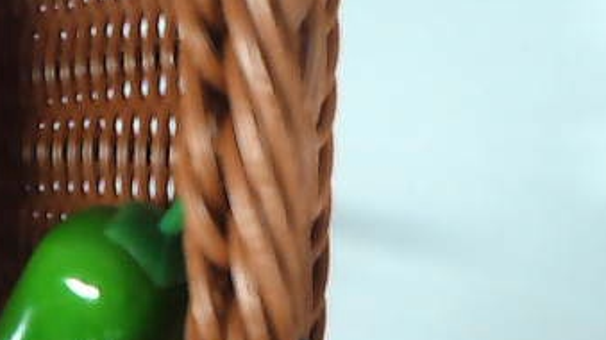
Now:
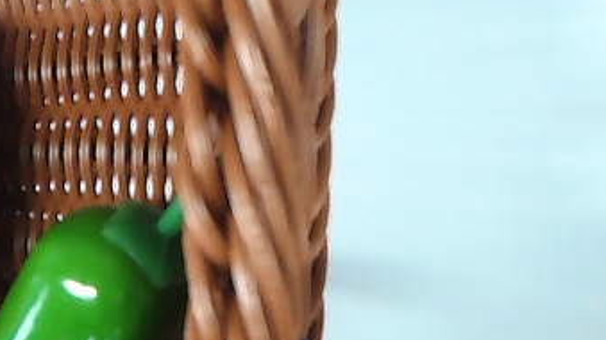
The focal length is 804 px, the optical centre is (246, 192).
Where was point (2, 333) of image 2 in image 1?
moved
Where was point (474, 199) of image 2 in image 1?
out of view
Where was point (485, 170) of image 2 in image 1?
out of view
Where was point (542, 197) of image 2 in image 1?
out of view
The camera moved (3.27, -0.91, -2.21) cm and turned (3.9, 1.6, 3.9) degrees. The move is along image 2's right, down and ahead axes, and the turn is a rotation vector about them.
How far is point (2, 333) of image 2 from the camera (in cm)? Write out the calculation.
In image 1: it moved, so can't triangulate
Estimated depth ~ 14.0 cm
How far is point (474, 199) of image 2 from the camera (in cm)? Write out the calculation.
In image 1: out of view, so can't triangulate
Estimated depth ~ 28.9 cm
